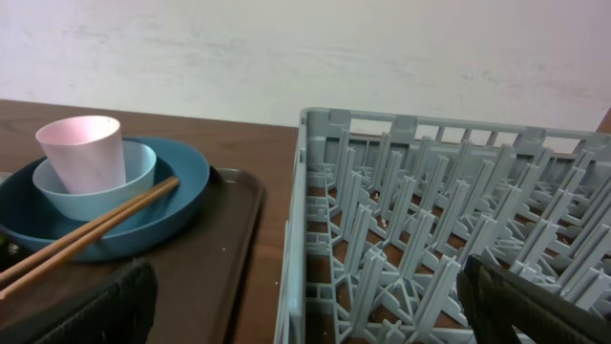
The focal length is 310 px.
Input: What distance is the grey rack located at (430, 220) from the camera at?
Options: 16.8 cm | 39.8 cm | 25.9 cm
Output: 25.9 cm
Input: Taking 21 cm as the threshold, is the point at (188, 224) beyond it from the camera?
Options: No | Yes
Output: Yes
Input: Compute the depth of the point at (573, 63) in camera coordinates.
Options: 53.8 cm | 33.4 cm
Output: 53.8 cm
Input: Please tell me the depth of the point at (520, 17) as seen from the camera.
Options: 81.3 cm | 50.7 cm | 130.4 cm
Output: 50.7 cm
Input: Are the camera and the point at (486, 38) more than 20 cm apart?
Options: No | Yes
Output: Yes
Input: From where the camera is, is the point at (18, 203) the more distant one compared to the point at (38, 48)?
Options: No | Yes
Output: No
Input: Tell me the distance from the camera to the point at (57, 251).
Options: 23.1 cm | 10.6 cm
Output: 23.1 cm
